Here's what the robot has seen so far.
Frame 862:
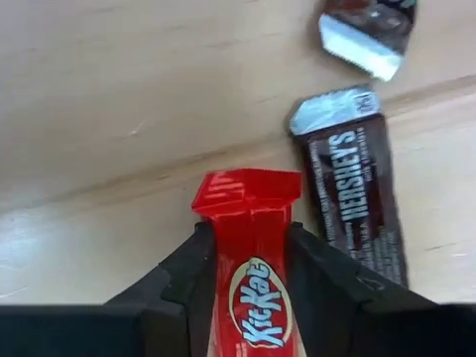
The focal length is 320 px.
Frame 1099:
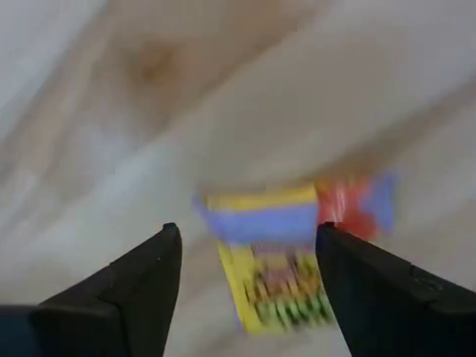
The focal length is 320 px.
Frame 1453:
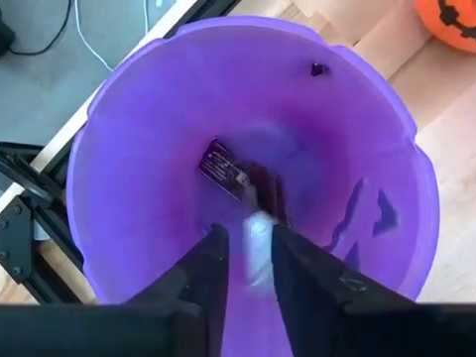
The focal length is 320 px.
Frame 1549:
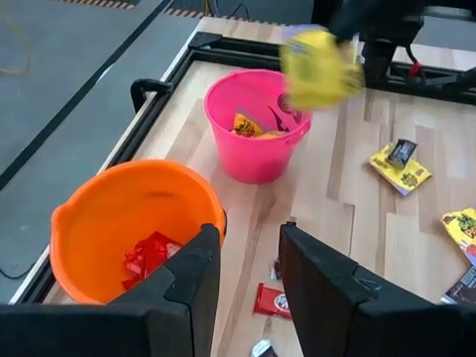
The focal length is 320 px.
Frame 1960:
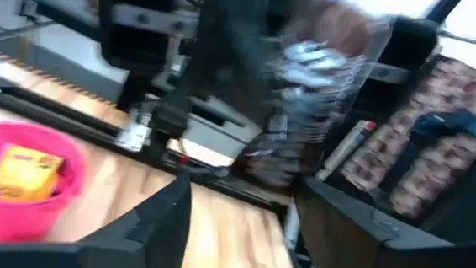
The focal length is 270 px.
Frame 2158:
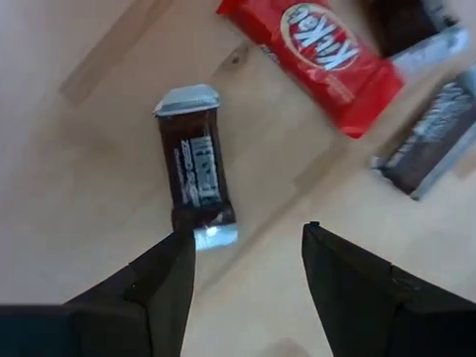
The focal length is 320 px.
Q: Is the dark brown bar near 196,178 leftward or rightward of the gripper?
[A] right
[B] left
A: [B] left
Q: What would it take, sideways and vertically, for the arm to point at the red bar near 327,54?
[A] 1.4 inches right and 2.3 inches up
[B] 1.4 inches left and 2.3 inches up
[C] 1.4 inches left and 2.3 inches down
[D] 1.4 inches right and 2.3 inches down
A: [A] 1.4 inches right and 2.3 inches up
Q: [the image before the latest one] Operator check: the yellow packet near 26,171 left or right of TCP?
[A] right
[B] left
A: [B] left
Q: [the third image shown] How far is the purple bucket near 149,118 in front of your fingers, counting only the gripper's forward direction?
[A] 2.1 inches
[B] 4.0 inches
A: [B] 4.0 inches
